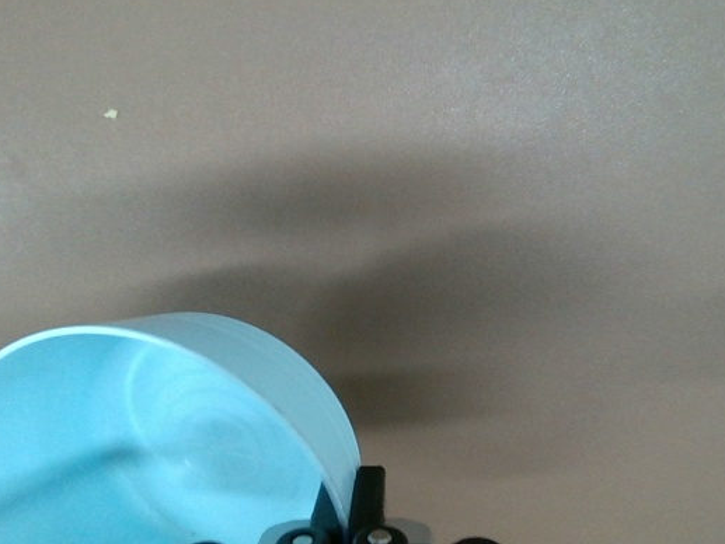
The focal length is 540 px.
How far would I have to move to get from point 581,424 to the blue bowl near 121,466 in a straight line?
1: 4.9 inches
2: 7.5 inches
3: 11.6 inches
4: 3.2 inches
2
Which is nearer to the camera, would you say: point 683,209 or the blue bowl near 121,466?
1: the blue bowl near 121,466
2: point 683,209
1
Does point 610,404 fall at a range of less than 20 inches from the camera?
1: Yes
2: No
1
